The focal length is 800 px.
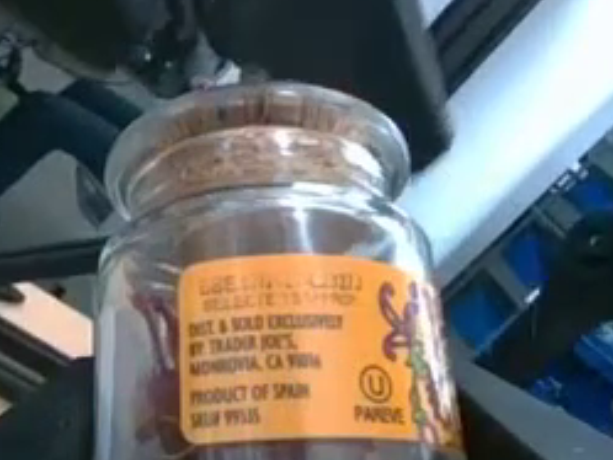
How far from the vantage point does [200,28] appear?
0.595ft

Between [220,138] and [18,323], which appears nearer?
[220,138]

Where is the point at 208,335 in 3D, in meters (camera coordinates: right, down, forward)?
(-0.010, 0.011, 0.079)

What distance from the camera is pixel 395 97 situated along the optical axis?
14.6 centimetres

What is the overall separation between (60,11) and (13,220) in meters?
2.48

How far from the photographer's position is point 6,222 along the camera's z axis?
2382 mm

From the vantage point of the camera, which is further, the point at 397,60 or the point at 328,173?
the point at 397,60

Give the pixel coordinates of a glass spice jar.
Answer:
[267, 335]

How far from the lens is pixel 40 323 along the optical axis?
72.1 cm

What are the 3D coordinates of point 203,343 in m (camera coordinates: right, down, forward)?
(-0.010, 0.011, 0.078)

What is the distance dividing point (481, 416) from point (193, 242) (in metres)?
0.04

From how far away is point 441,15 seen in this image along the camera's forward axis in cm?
57.1

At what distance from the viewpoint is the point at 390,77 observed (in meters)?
0.15

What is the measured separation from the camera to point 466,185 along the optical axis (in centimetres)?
424.2

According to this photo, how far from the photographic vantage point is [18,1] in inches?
3.57

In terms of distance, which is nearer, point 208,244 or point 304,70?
point 208,244

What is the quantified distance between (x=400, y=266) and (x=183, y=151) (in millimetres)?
27

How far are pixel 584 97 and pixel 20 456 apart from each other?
14.189 feet
